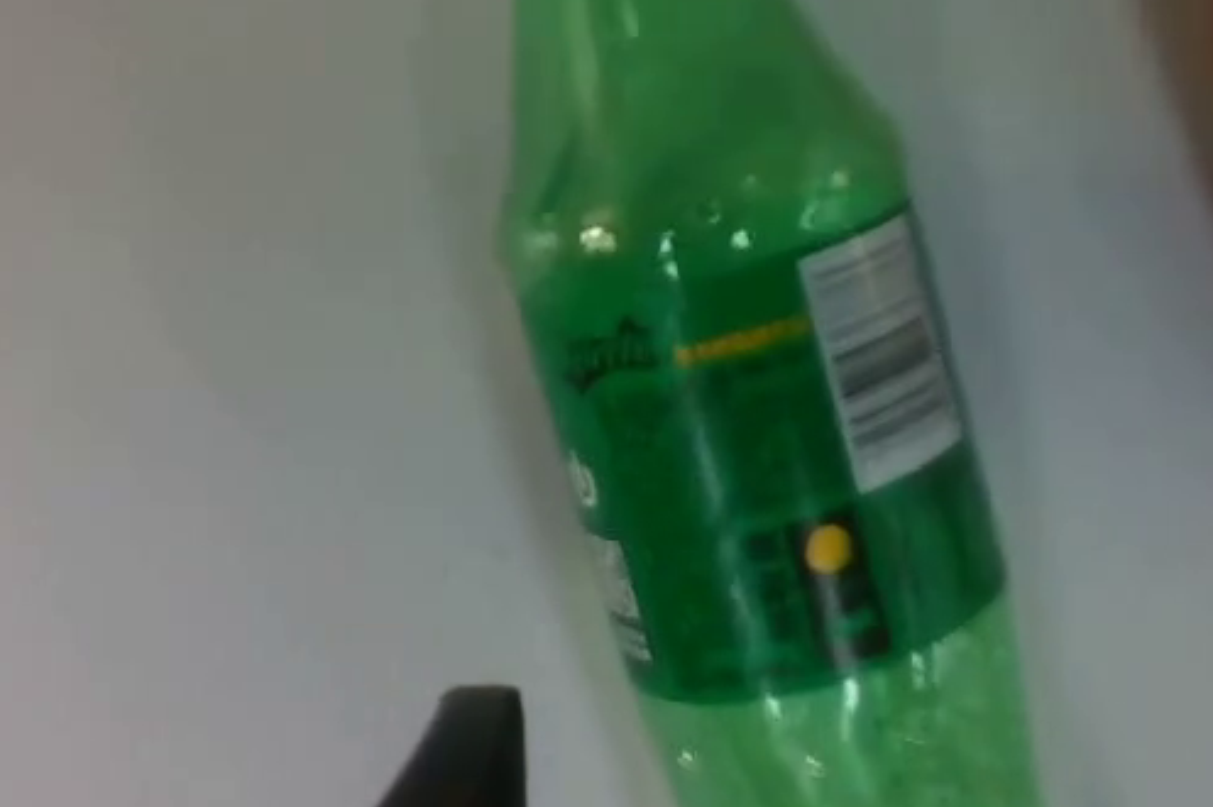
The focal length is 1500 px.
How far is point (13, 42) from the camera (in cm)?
23.6
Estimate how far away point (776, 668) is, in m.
0.207
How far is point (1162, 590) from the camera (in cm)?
27.7
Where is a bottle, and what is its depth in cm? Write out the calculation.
Pixel: (710, 245)
Edges: (551, 408), (935, 309)
Span in pixels = √((935 - 551)² + (408 - 309)²) = 397 px
Actual span ≈ 5.7 cm
Distance = focal length · actual span / span in pixels = 1500 · 5.7 / 397 = 21.5 cm
